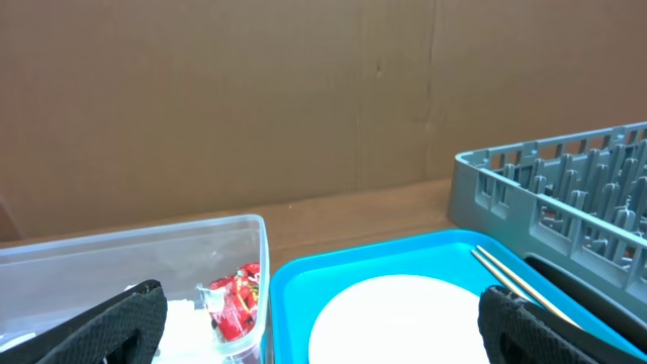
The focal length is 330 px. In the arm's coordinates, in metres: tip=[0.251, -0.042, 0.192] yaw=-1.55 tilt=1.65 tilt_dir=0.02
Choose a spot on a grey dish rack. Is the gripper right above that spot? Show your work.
Grey dish rack: pixel (542, 213)
Where the gripper would land: below the image
Gap right in the image: about 0.240 m
Gap up in the image: about 0.256 m
Image right, in the arm's axes = (cos(yaw), sin(yaw)) = (cos(-1.55), sin(-1.55)) = (0.021, -1.000)
Image up, in the arm's axes = (-sin(yaw), cos(yaw)) = (1.000, 0.021)
Move = gap right * image right + gap up * image up = 0.240 * (0.021, -1.000) + 0.256 * (1.000, 0.021) = (0.261, -0.235) m
Target = tip + move = (0.251, -0.042) + (0.261, -0.235) = (0.512, -0.277) m
Length of the move = sqrt(0.261^2 + (-0.235)^2) = 0.351 m
Lined up (within 0.02 m)? 0.351 >= 0.02, so no
